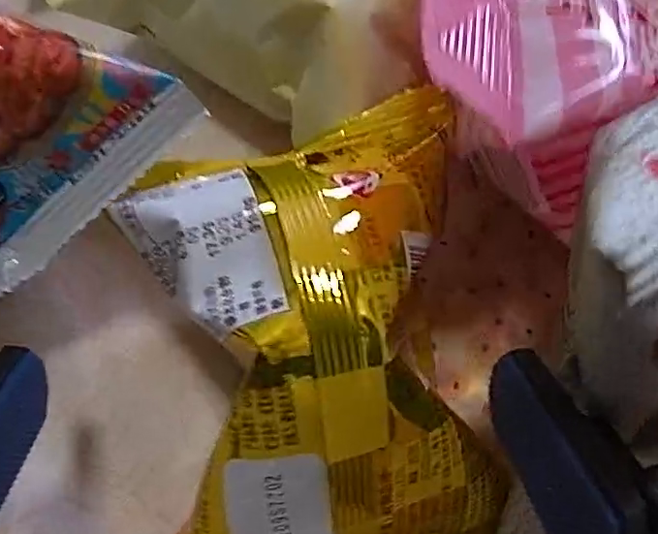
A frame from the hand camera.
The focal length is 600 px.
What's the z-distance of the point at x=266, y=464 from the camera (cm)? 9.9 centimetres
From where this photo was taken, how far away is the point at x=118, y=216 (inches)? 4.6 inches
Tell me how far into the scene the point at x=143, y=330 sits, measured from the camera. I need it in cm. 14.5 centimetres
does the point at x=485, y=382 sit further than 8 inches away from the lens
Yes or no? no
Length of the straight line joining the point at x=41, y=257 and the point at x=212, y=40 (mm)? 74 millimetres
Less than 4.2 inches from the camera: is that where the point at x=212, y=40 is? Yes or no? no
